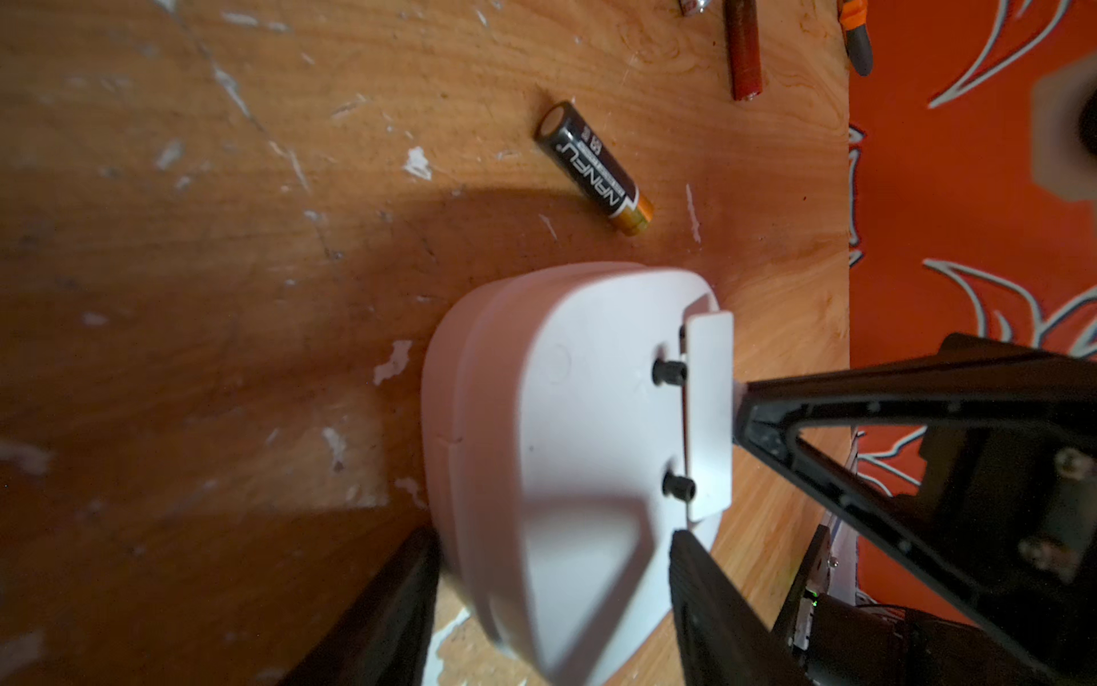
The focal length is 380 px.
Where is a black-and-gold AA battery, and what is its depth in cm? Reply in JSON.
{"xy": [569, 141], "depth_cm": 11.1}
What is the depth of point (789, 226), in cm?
29.1
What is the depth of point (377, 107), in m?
0.085
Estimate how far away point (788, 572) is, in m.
0.321
